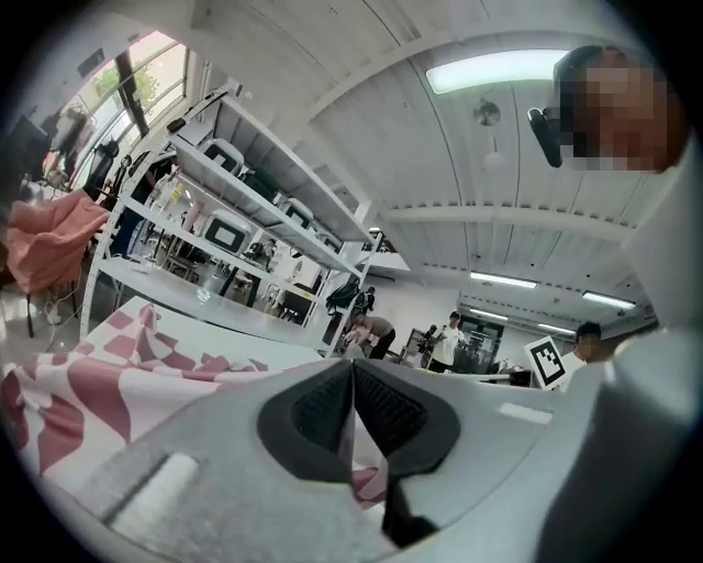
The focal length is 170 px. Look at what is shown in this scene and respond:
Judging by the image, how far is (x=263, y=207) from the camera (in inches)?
38.80

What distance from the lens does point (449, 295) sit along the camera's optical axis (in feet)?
14.57

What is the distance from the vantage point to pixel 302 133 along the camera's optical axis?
5.141ft

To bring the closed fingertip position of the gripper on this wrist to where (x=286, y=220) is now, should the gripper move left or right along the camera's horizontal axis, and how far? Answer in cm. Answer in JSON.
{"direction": "left", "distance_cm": 47.2}

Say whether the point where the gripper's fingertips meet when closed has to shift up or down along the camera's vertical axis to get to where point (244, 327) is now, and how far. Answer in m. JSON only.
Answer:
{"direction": "down", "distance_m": 0.283}

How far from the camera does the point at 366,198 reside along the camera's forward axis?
93.59 inches

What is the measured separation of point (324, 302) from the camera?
1504 millimetres

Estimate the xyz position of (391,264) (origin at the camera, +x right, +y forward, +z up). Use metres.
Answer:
(1.203, 4.778, 0.406)

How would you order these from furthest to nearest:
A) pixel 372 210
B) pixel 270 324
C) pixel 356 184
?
pixel 372 210, pixel 356 184, pixel 270 324

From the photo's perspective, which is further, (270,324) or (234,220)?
(270,324)

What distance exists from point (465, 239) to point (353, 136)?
95.06 inches

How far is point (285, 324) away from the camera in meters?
1.68

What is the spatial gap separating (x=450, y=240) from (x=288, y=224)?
2868 millimetres

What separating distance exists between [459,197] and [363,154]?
1418mm

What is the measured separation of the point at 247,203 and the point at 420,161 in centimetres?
192.3

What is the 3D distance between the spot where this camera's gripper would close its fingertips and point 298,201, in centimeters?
147.3

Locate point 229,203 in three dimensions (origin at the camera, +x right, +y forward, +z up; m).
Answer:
(-1.120, 1.248, 0.684)

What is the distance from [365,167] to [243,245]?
2.00m

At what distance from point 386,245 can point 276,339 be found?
505.2 centimetres

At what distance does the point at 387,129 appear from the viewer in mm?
1442

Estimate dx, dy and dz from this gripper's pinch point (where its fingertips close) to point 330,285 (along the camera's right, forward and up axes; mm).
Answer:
(-279, 2043, -40)

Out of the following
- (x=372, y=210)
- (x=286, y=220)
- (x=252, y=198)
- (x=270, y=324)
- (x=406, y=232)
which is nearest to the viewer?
(x=252, y=198)

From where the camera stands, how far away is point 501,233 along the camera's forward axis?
195.4 cm

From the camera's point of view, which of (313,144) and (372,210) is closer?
(313,144)

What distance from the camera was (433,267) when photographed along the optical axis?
156.69 inches

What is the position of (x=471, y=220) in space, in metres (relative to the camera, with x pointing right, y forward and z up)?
(1.638, 1.883, 0.782)

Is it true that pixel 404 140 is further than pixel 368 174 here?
No
